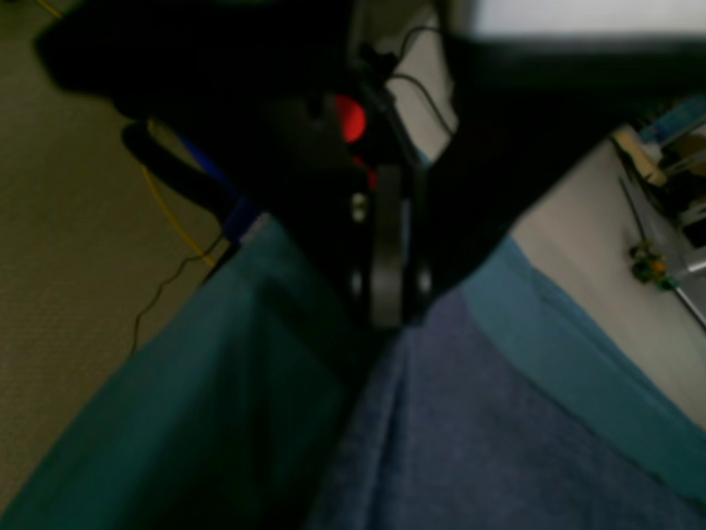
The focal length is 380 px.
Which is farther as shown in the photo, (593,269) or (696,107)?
(696,107)

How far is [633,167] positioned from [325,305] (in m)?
1.00

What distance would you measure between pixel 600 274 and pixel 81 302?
0.90 meters

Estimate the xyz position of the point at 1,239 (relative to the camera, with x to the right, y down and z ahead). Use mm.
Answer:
(-642, -47, 796)

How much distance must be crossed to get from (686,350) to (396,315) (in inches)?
23.45

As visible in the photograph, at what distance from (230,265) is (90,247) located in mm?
866

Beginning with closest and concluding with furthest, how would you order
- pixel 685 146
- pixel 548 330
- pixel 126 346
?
1. pixel 548 330
2. pixel 126 346
3. pixel 685 146

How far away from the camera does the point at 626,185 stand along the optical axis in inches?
30.05

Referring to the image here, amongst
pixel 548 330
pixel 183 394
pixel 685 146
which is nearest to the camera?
pixel 183 394

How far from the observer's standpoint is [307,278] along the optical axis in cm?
16.8

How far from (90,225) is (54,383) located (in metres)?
0.33

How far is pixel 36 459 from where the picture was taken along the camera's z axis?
68.1cm

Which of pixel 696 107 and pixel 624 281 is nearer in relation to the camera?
pixel 624 281

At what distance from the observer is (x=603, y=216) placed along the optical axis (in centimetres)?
56.7

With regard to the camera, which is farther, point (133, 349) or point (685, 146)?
point (685, 146)

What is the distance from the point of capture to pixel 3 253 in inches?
31.01

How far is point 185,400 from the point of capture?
126mm

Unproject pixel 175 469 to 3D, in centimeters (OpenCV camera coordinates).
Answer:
(-4.9, 5.7, 11.6)

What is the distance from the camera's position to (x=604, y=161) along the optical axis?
762 millimetres

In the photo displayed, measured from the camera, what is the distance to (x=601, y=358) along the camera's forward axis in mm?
319

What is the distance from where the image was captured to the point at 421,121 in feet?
1.07

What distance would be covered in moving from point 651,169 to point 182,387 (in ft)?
3.59

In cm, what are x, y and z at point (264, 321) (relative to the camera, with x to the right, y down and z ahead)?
(-3.5, 2.2, 15.0)
